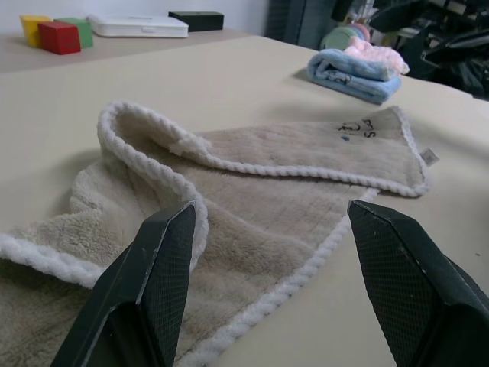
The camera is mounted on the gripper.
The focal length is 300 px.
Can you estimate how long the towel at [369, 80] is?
16.1 cm
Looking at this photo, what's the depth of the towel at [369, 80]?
49.4 cm
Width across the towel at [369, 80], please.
5.8 cm
